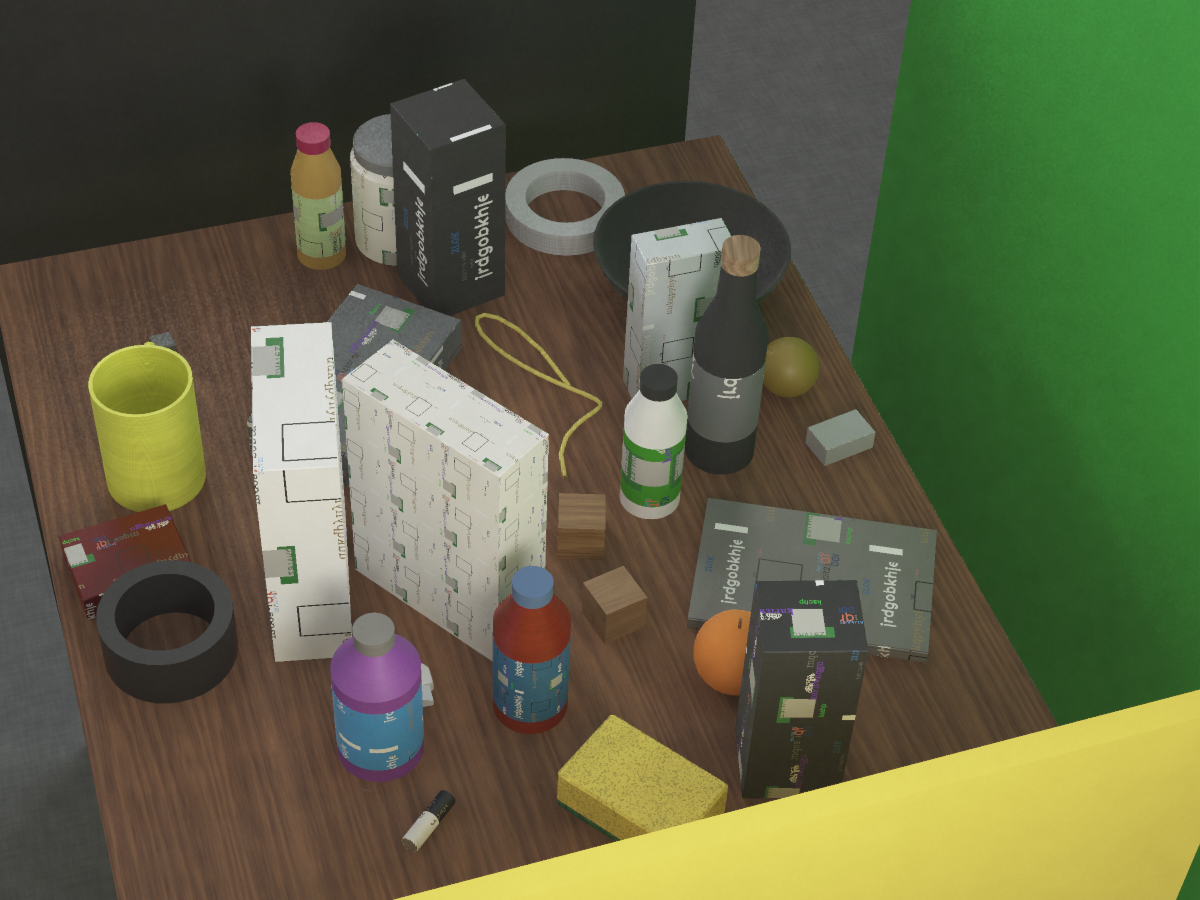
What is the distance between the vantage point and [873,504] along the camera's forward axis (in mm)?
1848

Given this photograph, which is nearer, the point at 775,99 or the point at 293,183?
the point at 293,183

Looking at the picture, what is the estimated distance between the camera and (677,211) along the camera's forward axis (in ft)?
6.741

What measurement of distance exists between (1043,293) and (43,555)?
5.075 ft

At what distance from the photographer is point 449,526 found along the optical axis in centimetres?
164.1

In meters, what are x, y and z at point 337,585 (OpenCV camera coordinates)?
(-0.198, 0.102, 1.652)

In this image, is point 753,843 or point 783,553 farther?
point 783,553

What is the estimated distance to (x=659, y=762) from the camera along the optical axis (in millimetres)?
1609

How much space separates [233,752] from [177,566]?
0.523 ft

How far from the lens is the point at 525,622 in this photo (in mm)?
1591

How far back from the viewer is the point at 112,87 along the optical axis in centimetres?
205.5

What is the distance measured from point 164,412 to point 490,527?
1.014 feet

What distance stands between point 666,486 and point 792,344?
0.193 metres

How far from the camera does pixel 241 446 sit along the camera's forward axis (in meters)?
1.868

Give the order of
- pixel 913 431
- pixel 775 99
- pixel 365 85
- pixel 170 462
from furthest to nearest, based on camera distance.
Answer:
pixel 775 99 → pixel 913 431 → pixel 365 85 → pixel 170 462

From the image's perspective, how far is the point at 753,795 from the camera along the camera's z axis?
1635 mm

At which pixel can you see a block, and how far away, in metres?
[614,604], 1.715 metres

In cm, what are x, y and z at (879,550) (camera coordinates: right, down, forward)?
(23.0, 8.3, 179.6)
